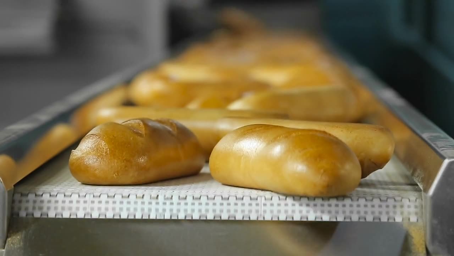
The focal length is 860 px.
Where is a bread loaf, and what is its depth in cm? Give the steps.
Position in the image: (285, 161)
Opposite edges: (212, 153), (360, 169)
Apparent size = √((360 − 212)² + (169 − 153)²) = 149 px
True size ≈ 21.0 cm
Distance from the camera = focal length × true size ÷ apparent size = 860 × 21.0 ÷ 149 = 121.2 cm
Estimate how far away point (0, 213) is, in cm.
120.8
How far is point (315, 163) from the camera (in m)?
1.176
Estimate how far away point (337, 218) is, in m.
1.207
